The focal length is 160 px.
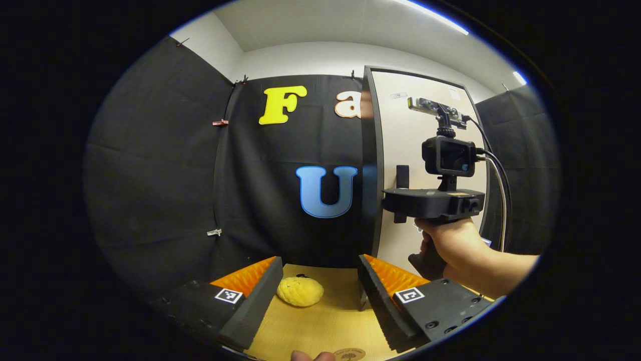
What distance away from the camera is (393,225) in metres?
0.343

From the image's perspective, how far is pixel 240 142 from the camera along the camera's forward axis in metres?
0.821

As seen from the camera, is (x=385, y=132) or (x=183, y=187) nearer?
(x=385, y=132)

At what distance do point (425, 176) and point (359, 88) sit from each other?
2.812 feet

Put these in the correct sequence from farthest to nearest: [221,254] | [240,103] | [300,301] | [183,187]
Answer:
[240,103] → [221,254] → [183,187] → [300,301]

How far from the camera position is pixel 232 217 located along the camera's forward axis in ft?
2.681

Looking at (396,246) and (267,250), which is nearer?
(396,246)

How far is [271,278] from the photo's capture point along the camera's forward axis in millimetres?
103

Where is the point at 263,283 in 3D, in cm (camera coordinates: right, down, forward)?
(-4.0, 8.1, 8.9)

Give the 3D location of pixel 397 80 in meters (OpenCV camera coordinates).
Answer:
(0.229, -0.335, 0.331)

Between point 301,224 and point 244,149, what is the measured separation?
22.51 inches

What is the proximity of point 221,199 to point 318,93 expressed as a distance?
36.18 inches

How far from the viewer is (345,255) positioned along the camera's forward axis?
79.9 centimetres

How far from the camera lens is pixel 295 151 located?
0.825 meters

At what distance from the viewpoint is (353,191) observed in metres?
0.801

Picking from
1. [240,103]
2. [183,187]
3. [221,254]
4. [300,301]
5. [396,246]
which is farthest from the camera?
[240,103]

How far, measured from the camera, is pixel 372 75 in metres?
0.351

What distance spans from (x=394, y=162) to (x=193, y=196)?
0.857m

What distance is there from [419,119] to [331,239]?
0.740 meters

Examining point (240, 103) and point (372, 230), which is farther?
point (240, 103)

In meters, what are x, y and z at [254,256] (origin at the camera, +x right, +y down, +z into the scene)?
(-0.397, 0.518, 0.837)

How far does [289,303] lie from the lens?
47.7 centimetres

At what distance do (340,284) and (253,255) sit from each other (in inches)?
21.78
